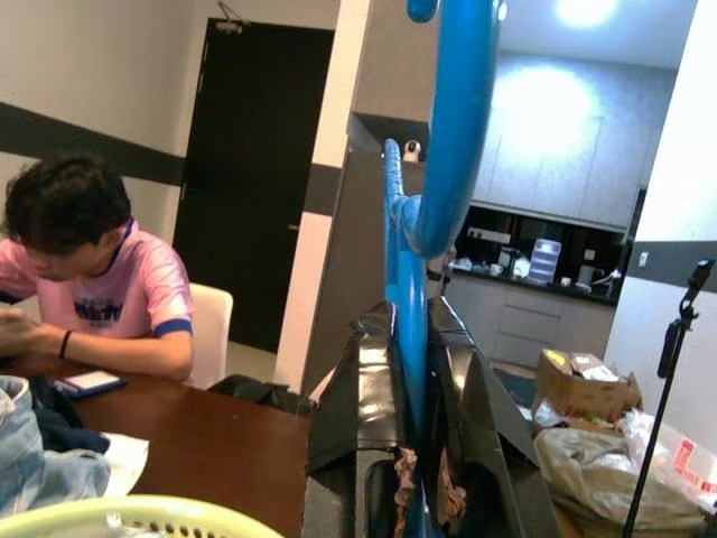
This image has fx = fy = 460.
Input: Which is closer to where the photo was taken from, the surface at (149, 470) or the surface at (435, 177)?
Output: the surface at (435, 177)
Input: Now determine: the surface at (7, 406) or the surface at (434, 195), which is farther from the camera?
Output: the surface at (7, 406)
Input: What's the z-distance of the surface at (191, 393) from the camera?
Output: around 80.2 cm
Input: Which object, the surface at (345, 388) or the surface at (221, 349), has more distance to the camera?
Output: the surface at (221, 349)
Input: What's the spatial distance between the surface at (191, 393) and the surface at (435, 177)?
Output: around 83.7 cm
